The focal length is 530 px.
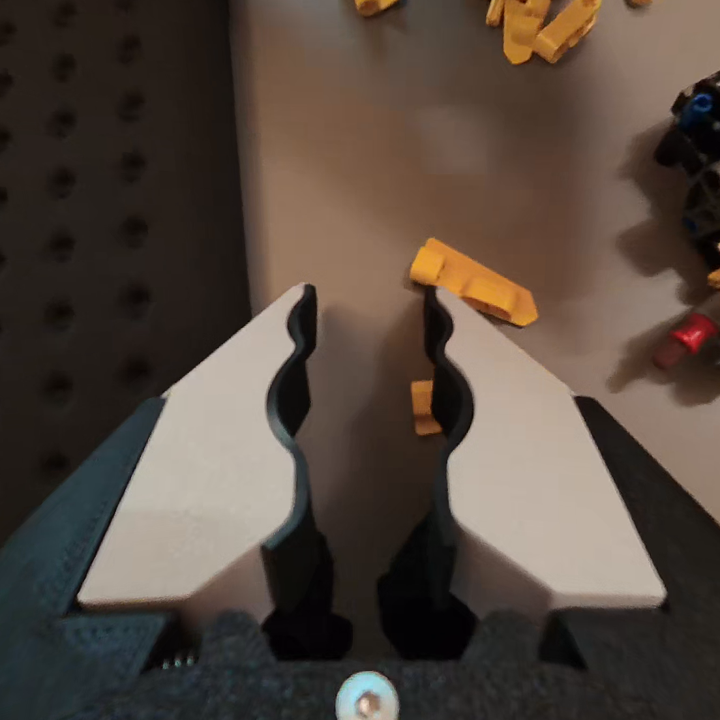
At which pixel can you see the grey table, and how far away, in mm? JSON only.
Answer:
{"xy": [429, 139], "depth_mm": 167}

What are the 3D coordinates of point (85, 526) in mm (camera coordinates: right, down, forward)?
(-37, 22, 73)

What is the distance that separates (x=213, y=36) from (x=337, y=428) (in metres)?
0.138

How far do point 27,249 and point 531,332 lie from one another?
0.150 m

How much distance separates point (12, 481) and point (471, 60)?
0.186 m

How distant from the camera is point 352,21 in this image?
0.182 m

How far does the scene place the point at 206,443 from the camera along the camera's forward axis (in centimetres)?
8.6

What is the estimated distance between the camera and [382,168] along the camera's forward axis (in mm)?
168

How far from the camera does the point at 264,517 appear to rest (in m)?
0.073

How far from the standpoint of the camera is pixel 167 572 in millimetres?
67

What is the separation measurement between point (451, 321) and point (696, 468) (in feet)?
0.257

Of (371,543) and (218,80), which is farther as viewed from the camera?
(218,80)

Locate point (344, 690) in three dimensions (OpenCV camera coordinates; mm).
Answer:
(-1, 32, 52)

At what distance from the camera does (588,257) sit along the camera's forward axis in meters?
0.150

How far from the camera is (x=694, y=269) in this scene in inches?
5.67

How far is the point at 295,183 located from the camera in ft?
0.566
